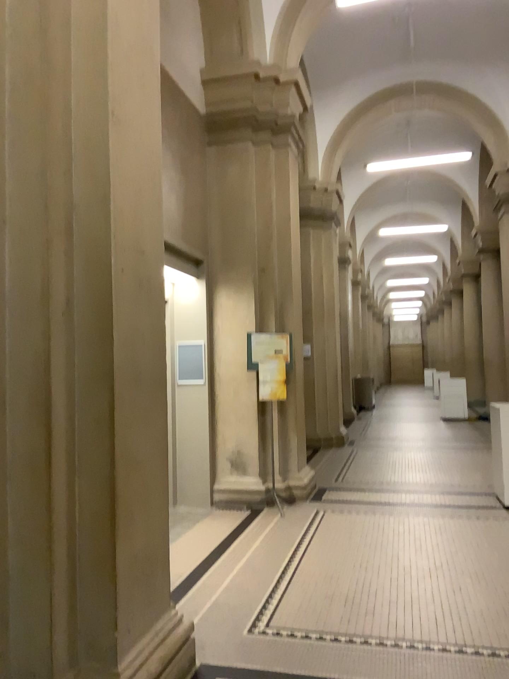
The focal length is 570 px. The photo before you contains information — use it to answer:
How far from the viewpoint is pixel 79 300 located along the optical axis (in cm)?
235

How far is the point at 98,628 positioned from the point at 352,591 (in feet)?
6.10

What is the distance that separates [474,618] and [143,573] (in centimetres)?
193

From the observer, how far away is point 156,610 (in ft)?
8.43

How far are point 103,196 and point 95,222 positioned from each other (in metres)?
0.12

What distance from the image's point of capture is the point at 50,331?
2.23 m

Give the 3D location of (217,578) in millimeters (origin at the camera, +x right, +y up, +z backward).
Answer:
(-260, -1641, -3863)

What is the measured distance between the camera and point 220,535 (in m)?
4.80

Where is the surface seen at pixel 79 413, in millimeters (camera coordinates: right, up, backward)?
(-726, -314, -2336)

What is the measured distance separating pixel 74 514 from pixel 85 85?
5.88ft

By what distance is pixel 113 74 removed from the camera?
247cm

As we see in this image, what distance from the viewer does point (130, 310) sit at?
2.51 m

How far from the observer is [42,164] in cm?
225

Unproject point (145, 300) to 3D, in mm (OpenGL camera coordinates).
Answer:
(-513, 177, -2648)

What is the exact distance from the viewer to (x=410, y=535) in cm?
465

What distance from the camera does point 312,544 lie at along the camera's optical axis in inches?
179

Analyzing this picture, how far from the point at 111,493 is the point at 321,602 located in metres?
1.80

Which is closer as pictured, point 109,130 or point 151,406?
point 109,130

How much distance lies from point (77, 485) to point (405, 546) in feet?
9.80
